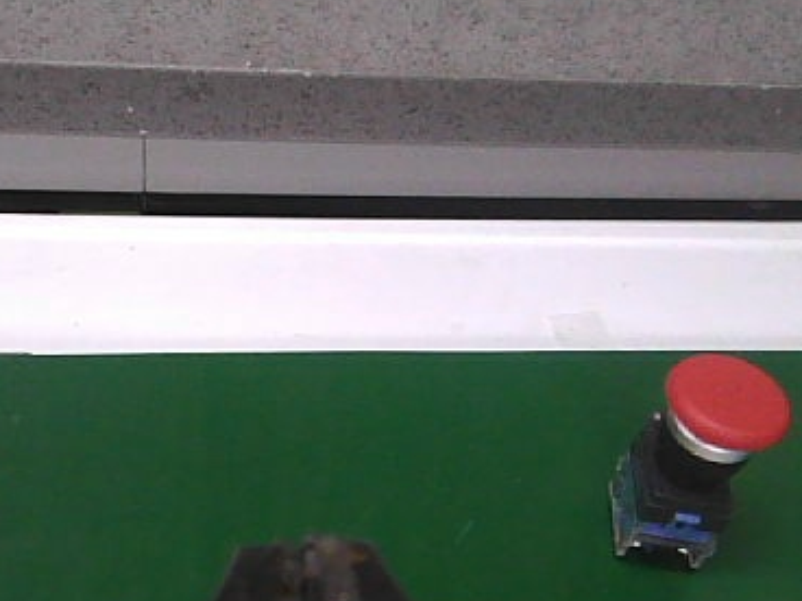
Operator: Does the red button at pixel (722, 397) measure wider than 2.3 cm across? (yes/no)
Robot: Yes.
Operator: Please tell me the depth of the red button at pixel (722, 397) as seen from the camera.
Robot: About 35.4 cm.
